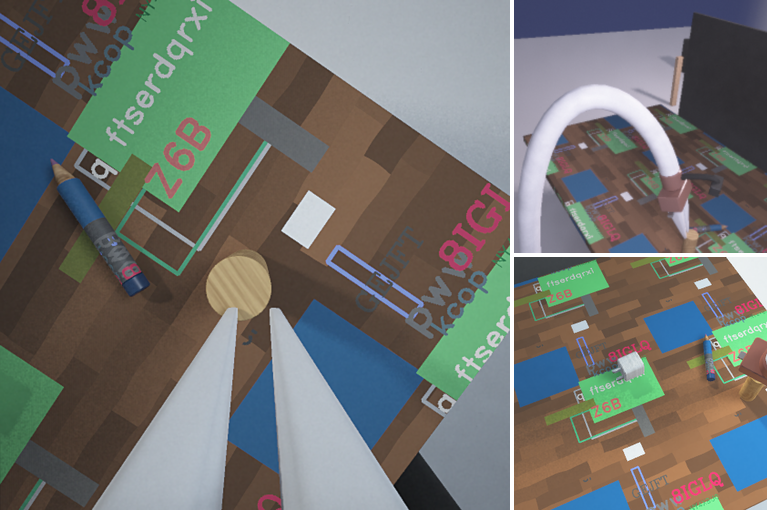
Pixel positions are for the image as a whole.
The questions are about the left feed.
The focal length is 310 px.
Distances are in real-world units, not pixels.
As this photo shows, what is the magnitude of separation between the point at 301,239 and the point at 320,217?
0.02 metres

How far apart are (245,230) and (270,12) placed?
862 mm

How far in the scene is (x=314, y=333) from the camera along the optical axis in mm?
255

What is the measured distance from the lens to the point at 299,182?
0.813ft

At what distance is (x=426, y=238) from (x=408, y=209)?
0.03m

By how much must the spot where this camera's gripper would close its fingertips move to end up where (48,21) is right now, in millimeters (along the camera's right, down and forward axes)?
(-159, -210, 77)

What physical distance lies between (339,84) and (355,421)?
0.884ft

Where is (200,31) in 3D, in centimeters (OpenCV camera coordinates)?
(-4.2, -17.1, 24.2)

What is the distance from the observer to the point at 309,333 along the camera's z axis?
0.836 ft

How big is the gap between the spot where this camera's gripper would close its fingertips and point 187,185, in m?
0.13

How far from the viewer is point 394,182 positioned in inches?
9.71

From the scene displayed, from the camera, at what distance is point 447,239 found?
24.9 centimetres

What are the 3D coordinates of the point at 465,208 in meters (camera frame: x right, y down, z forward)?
(0.165, -0.037, 0.247)

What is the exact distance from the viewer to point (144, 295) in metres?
0.26

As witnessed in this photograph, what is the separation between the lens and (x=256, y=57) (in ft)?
0.80

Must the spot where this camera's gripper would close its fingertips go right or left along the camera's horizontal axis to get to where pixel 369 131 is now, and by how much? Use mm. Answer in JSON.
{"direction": "right", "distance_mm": 89}

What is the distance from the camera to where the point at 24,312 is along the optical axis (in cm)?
25.8

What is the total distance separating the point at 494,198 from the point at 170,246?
0.26m

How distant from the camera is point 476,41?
83.6 centimetres

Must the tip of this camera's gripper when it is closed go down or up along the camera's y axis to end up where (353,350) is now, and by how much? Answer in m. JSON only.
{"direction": "down", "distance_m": 0.048}

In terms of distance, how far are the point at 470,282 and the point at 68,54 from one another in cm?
36.3

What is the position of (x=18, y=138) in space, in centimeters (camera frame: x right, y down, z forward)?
(-18.7, -9.3, 24.9)
